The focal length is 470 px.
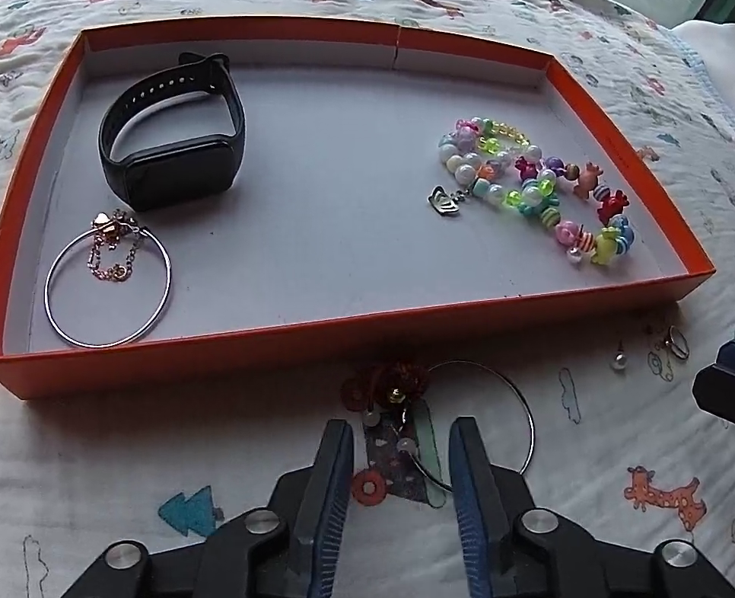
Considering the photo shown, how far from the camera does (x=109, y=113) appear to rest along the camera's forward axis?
16.7 cm

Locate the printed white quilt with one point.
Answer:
(97, 466)

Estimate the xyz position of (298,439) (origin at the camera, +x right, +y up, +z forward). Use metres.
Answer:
(-0.021, -0.042, 0.136)

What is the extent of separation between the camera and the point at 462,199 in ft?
0.684

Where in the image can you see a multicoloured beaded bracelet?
(538,192)

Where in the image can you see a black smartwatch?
(173, 139)

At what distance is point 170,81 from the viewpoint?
0.646 feet

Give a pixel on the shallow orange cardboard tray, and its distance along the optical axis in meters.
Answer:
[340,340], 0.136 meters

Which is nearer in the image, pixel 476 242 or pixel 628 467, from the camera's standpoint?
pixel 628 467

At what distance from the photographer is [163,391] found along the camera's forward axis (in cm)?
13.3

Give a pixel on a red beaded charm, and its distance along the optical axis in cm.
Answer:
[400, 382], 15.0 cm

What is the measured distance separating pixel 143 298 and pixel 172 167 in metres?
0.049

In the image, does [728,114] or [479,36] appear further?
[728,114]

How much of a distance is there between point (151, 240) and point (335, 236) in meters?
0.071

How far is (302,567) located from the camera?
2.70 inches

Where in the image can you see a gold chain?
(108,276)

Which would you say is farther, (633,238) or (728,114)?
(728,114)

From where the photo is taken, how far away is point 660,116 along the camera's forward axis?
350 millimetres

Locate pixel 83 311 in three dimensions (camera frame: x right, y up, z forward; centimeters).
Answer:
(-9.8, -0.4, 14.0)

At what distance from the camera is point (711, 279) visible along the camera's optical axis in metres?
0.232

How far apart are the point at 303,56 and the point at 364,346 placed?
18.5cm

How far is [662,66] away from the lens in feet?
1.440
